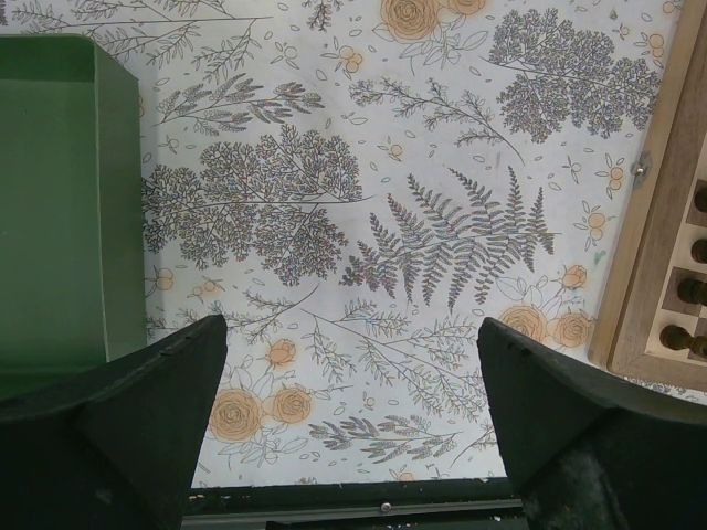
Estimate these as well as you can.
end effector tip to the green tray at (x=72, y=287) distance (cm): 22.9
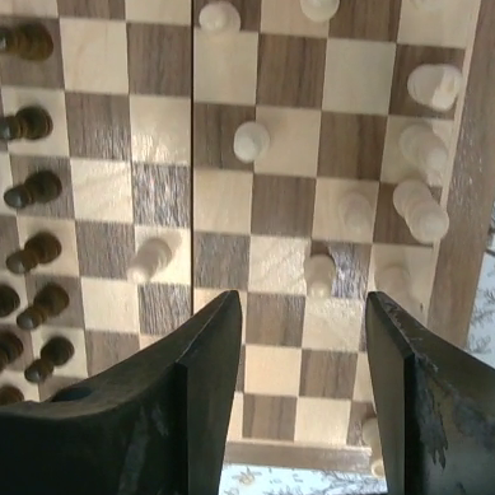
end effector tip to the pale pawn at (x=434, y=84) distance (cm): 10.1
